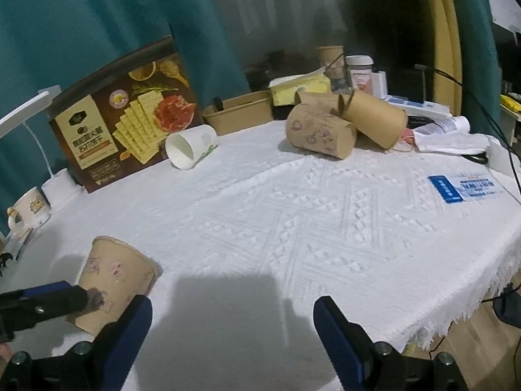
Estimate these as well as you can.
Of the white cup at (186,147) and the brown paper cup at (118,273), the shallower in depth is the brown paper cup.
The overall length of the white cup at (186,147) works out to 101 millimetres.
